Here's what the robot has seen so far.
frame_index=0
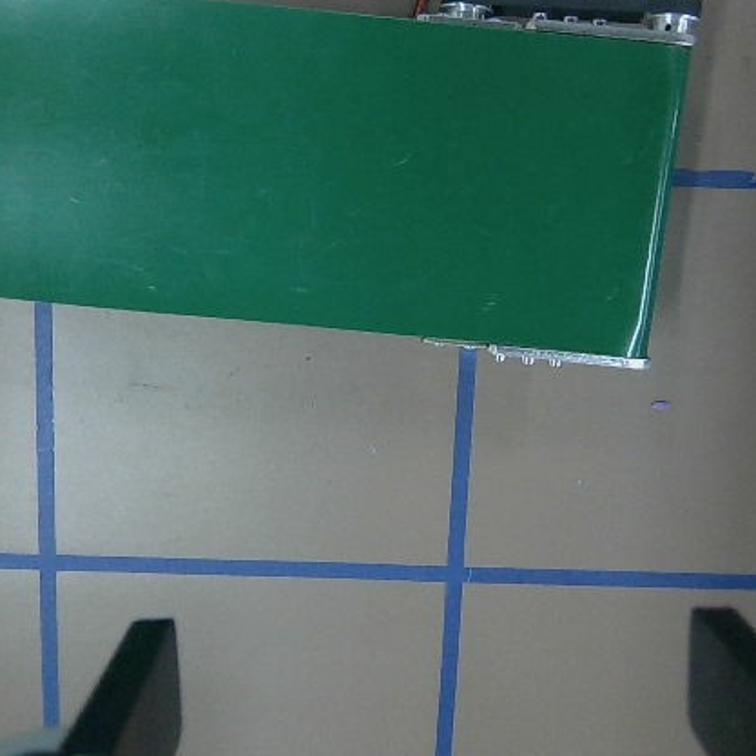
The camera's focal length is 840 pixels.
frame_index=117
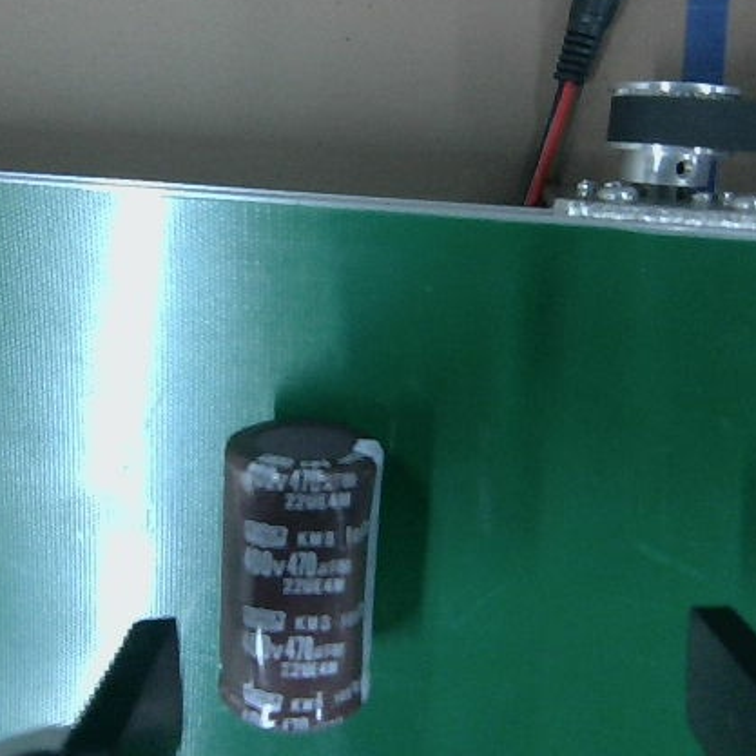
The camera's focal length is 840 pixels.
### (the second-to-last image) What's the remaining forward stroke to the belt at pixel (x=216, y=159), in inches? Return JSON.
{"value_in": 10.0}

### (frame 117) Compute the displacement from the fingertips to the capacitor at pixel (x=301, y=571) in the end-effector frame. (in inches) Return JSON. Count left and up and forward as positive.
{"left_in": 0.9, "up_in": 0.5, "forward_in": -0.2}

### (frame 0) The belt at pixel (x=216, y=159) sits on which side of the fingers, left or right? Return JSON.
{"value": "left"}

